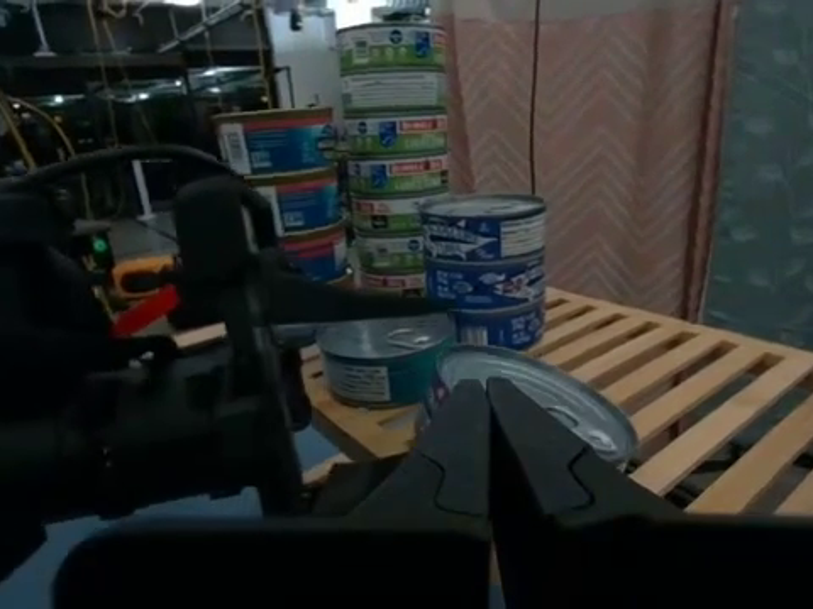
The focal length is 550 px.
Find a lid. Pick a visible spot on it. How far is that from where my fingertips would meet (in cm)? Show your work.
Where the fingertips would meet: pixel (478, 403), depth ≈ 10.9 cm
Lid: pixel (373, 339), depth ≈ 32.2 cm
Ahead = object depth - fingertip depth = 32.2 - 10.9 = 21.3 cm
Right of the fingertips ≈ -4.0 cm
Down from the fingertips ≈ -0.1 cm
Total distance = √(ahead² + right² + down²) = √(21.3² + (-4.0)² + (-0.1)²) = 21.7 cm
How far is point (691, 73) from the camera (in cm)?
153.4
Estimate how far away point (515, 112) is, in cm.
162.1
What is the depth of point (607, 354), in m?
0.351
